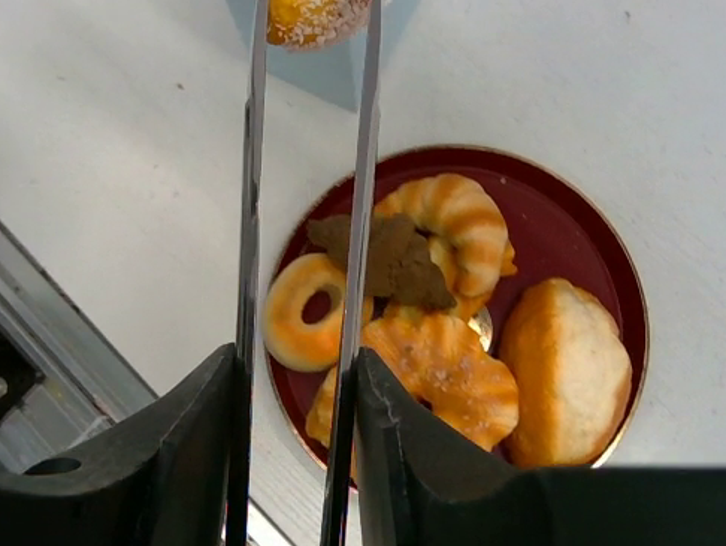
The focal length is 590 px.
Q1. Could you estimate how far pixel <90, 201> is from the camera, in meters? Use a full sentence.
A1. In camera coordinates, pixel <90, 201> has a depth of 0.525 meters.

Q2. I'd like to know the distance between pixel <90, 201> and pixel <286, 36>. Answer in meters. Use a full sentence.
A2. Taking depth into account, pixel <90, 201> and pixel <286, 36> are 0.422 meters apart.

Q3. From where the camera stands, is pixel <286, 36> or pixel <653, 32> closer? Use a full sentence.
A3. Of pixel <286, 36> and pixel <653, 32>, the camera is closer to pixel <286, 36>.

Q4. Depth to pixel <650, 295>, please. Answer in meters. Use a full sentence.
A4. Pixel <650, 295> is at a depth of 0.497 meters.

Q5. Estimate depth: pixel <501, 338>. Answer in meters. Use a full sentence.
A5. From the lens, pixel <501, 338> is about 0.489 meters away.

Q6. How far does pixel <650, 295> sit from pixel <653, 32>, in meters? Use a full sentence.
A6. The direct distance between pixel <653, 32> and pixel <650, 295> works out to 0.235 meters.

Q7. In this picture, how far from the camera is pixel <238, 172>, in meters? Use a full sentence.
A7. The distance between the camera and pixel <238, 172> comes out to 0.525 meters.

